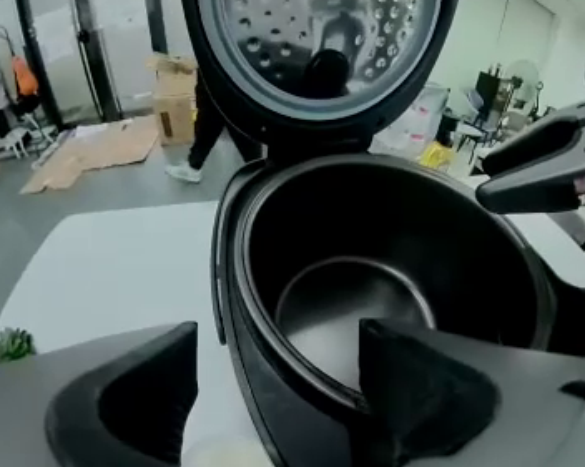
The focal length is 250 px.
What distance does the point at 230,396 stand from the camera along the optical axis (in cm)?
25.4

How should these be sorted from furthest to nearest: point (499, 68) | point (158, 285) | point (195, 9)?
point (499, 68) → point (158, 285) → point (195, 9)

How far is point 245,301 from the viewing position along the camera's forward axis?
119mm

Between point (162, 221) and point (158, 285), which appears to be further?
point (162, 221)

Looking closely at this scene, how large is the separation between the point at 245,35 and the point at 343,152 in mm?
159

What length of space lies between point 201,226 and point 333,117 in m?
0.306

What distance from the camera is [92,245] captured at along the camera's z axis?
38.2 cm

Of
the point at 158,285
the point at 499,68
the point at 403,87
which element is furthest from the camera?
the point at 499,68

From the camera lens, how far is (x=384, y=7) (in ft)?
0.563

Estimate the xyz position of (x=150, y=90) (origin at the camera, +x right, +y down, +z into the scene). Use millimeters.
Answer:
(-1652, -1630, 2366)

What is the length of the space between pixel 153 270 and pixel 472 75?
14.915 ft

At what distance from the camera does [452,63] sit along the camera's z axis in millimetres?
2715

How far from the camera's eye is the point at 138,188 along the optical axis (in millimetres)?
1699

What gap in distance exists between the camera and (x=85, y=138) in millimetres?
2181

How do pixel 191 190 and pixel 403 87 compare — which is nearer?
pixel 403 87

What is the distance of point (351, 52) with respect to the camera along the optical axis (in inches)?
7.91

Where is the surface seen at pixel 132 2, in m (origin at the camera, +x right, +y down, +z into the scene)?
(-1.637, -2.319, 1.631)

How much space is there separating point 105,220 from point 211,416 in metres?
0.406

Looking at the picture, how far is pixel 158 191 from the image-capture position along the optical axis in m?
1.693

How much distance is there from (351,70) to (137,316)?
0.400 meters

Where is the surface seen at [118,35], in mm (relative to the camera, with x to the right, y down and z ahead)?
(-1847, -2056, 1821)

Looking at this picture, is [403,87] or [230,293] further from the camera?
[403,87]

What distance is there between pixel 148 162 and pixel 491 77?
4.511m
